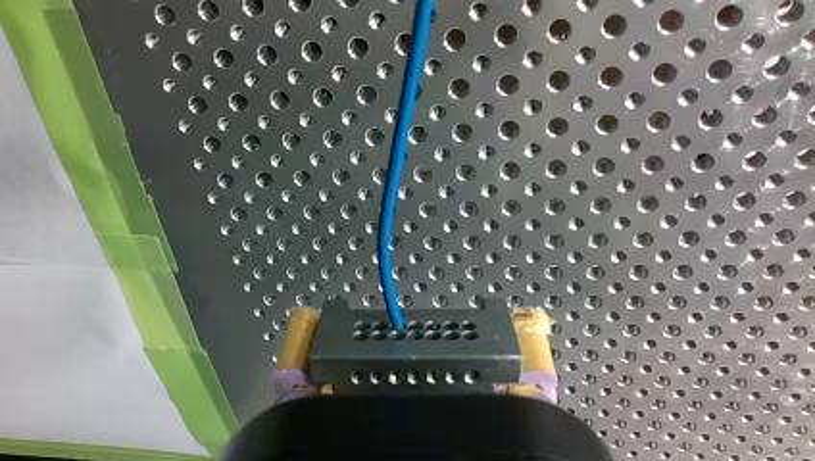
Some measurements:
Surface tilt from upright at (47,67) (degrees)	89
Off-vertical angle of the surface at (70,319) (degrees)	87
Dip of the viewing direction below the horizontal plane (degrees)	53
